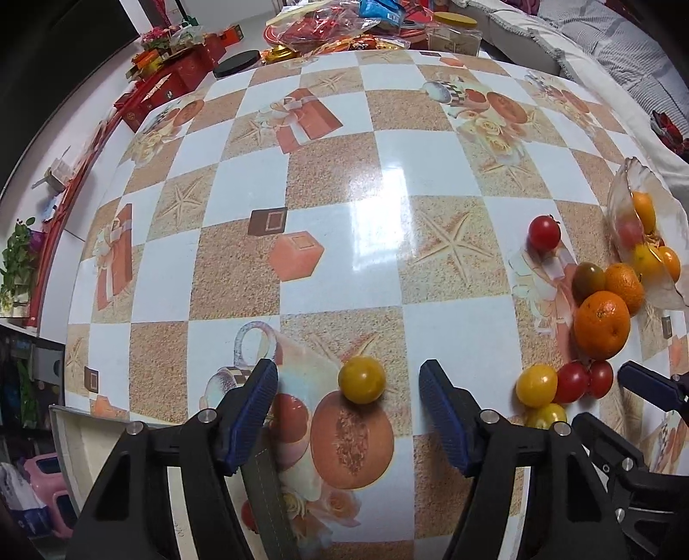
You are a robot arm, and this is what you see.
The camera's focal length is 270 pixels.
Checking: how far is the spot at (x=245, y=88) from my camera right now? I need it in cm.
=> 22.0 cm
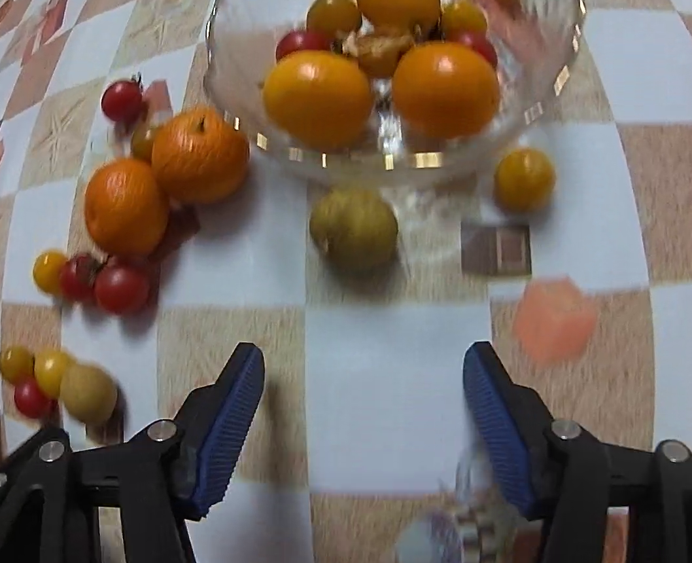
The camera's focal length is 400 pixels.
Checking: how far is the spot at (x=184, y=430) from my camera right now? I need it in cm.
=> 8.1 cm
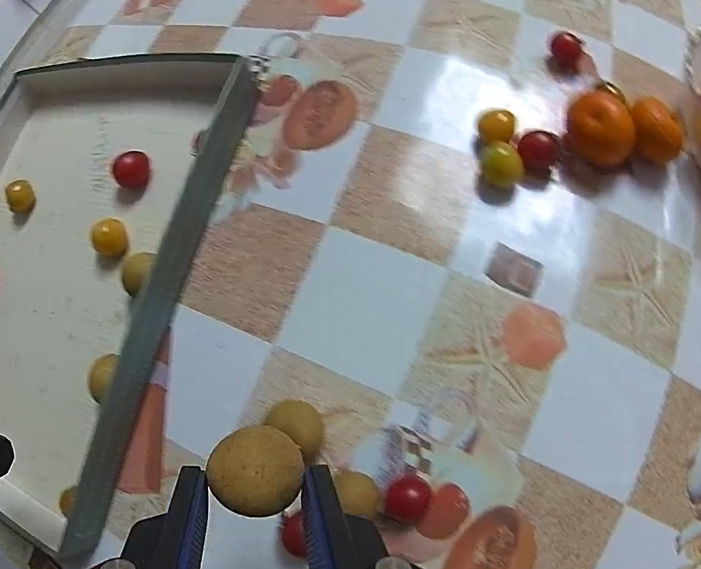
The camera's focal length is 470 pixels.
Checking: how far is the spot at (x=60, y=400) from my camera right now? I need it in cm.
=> 22.7 cm
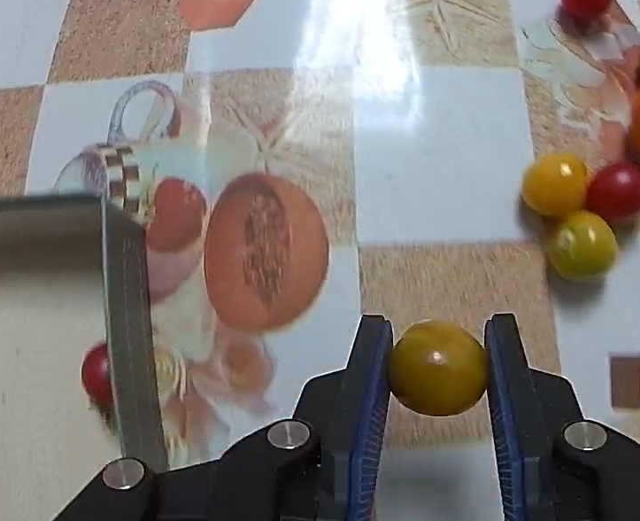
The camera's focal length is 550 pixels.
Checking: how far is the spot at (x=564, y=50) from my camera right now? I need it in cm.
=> 18.7 cm
